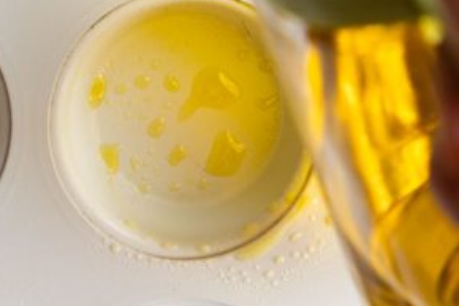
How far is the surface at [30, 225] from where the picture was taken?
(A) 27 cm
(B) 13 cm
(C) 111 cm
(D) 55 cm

(D) 55 cm

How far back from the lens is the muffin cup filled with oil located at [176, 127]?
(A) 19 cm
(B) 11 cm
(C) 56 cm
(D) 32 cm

(C) 56 cm

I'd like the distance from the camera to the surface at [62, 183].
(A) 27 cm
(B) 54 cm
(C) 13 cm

(B) 54 cm

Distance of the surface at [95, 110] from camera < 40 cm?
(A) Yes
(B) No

(B) No

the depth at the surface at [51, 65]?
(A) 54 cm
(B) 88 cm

(A) 54 cm

